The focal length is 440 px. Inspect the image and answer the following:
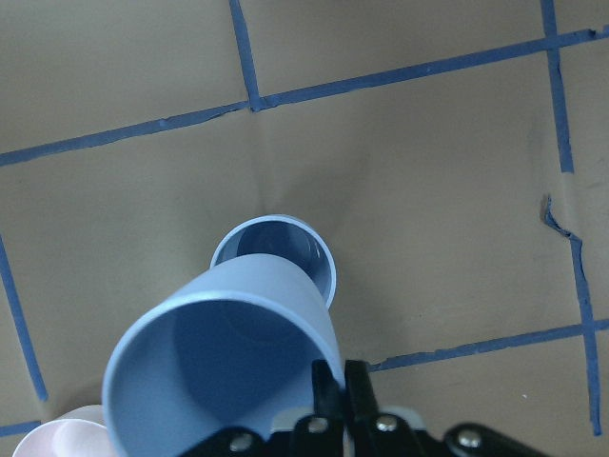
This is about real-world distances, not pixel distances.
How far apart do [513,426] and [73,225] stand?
42.1cm

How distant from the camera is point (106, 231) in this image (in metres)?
0.375

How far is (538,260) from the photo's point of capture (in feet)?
1.209

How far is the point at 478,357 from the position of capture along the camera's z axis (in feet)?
1.247

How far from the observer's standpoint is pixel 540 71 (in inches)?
13.76

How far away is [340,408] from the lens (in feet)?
0.410

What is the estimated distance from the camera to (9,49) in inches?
14.08

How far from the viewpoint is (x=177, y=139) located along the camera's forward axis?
36.4 centimetres

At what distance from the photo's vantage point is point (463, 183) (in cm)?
36.2

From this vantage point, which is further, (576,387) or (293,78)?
(576,387)

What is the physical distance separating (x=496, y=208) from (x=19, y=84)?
407 mm

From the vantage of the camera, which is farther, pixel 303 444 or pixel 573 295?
pixel 573 295

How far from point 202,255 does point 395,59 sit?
227 millimetres

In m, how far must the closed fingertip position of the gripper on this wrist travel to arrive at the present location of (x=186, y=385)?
0.073

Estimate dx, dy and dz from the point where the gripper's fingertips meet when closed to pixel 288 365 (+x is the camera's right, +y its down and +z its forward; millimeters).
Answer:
(-22, 11, 64)

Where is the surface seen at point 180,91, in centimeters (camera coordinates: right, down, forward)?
(-10.6, -10.9, 35.9)

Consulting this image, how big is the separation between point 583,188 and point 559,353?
143 mm

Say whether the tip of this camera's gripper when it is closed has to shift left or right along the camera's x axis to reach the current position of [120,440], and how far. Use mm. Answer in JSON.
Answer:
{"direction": "left", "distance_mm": 75}

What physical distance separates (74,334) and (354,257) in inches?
10.06

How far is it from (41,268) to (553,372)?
1.487ft

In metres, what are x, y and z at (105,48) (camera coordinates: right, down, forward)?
(-0.166, -0.144, 0.356)

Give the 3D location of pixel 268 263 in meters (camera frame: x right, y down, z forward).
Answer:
(-0.021, 0.019, 0.219)

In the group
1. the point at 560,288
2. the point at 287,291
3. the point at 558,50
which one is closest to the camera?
the point at 287,291

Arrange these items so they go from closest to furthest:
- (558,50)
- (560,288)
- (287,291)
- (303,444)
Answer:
(303,444), (287,291), (558,50), (560,288)

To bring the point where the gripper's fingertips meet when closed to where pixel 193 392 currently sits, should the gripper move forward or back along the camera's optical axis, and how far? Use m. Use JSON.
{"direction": "forward", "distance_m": 0.033}

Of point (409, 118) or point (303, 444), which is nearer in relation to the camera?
point (303, 444)

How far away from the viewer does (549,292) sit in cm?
37.1
